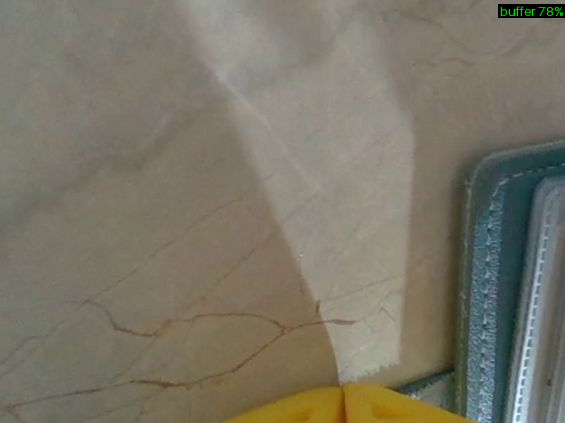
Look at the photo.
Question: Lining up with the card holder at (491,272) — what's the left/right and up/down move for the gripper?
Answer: 1.0 inches to the right and 0.9 inches up

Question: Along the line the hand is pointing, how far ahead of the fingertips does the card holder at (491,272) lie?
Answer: approximately 0.3 inches

